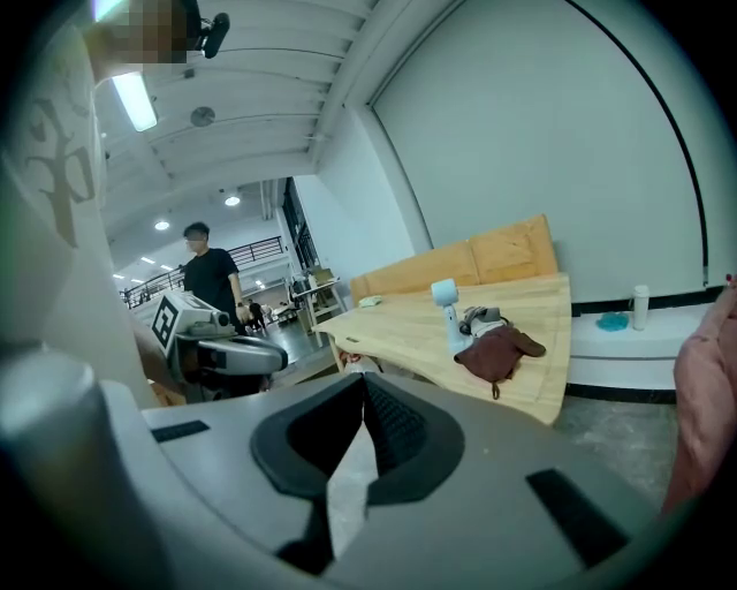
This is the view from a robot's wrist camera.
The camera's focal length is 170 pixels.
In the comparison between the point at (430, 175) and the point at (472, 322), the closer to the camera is the point at (472, 322).
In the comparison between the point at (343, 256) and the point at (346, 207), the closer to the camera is the point at (346, 207).
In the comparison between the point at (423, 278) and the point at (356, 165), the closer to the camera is the point at (423, 278).
